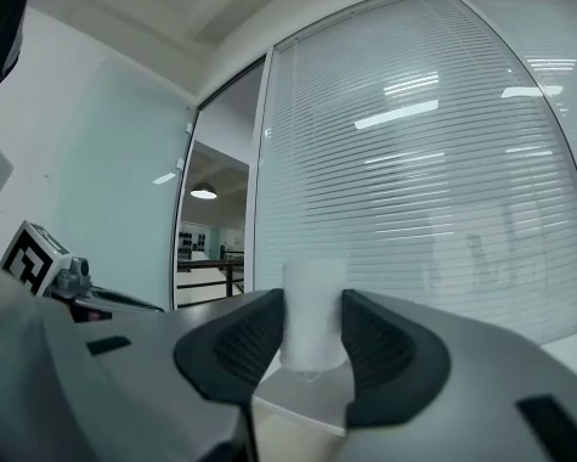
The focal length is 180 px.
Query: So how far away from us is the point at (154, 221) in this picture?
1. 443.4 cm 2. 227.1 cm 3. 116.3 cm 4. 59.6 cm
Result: 3.
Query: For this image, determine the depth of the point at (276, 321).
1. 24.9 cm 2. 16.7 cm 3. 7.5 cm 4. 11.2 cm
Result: 4.
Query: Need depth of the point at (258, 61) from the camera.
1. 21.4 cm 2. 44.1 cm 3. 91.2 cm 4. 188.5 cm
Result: 3.
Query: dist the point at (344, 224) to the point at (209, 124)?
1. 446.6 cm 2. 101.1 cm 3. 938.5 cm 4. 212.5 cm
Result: 4.
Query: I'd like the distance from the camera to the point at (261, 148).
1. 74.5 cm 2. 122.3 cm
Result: 1.
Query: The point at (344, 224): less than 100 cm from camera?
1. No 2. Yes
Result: 2.
